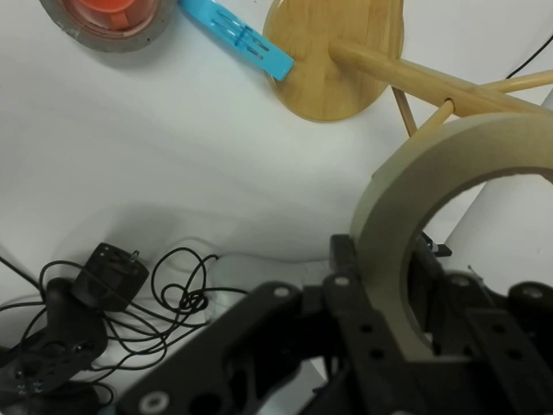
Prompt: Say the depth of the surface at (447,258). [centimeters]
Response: ~66.2 centimeters

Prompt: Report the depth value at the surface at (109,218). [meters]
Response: ~0.478 meters

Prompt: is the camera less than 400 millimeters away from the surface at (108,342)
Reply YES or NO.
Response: NO

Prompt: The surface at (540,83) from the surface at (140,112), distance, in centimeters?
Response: ~35.2 centimeters

